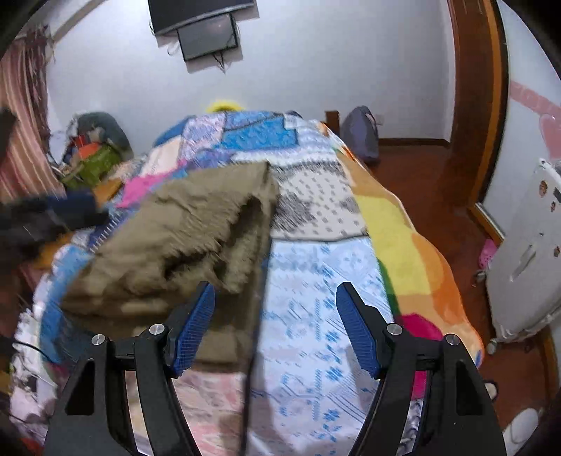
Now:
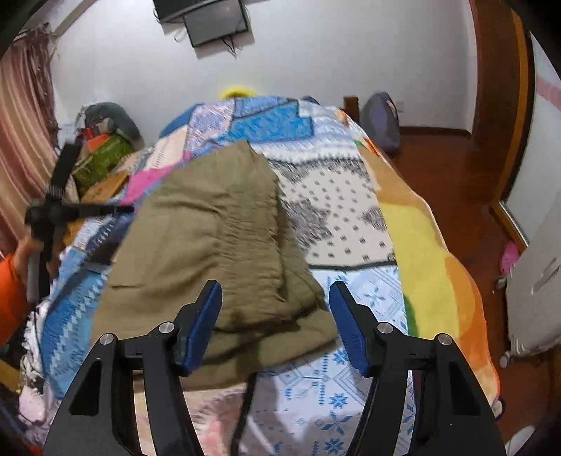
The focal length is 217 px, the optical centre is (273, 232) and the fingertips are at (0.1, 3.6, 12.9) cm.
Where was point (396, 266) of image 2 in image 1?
[369, 237]
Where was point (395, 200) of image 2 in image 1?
[368, 193]
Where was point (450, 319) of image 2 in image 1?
[418, 276]
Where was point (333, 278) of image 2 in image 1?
[318, 249]
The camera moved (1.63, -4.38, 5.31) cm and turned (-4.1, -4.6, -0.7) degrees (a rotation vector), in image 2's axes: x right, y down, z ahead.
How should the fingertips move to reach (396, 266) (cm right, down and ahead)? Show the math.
Match in image 1: (369, 237)
Lens distortion: too large to triangulate
Estimated depth ~ 19.2 cm
Right of the camera ~ 12.4 cm
Down from the camera ~ 3.3 cm
From the fingertips = (right, down, depth) - fingertips = (12.4, 3.3, 19.2) - (0.1, 3.6, 12.9) = (12.3, -0.3, 6.3) cm
If I closed now, would that point be between the fingertips? no
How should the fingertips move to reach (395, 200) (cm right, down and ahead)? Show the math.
Match in image 1: (368, 193)
Lens distortion: noticeable, but triangulation still works here
Corrected for the turn = (368, 193) rotated by (4.1, 4.6, 0.7) degrees = (392, 176)
Shift in y = 176 - 200 = -24 px
Pixels from centre = 176 - 232 = -56 px
Depth = (focal length * move down - pixels from centre * move ahead) / shift = (217 * (-4.38) - (-56) * 5.31) / (-24) = (-950.46 - (-297.36)) / (-24) = -653.1 / (-24) = 27.2 cm
Right of the camera ~ 17.3 cm
Down from the camera ~ -4.7 cm
From the fingertips = (right, down, depth) - fingertips = (17.3, -4.7, 27.2) - (0.1, 3.6, 12.9) = (17.2, -8.3, 14.3) cm
If I closed now, would that point be between the fingertips? no
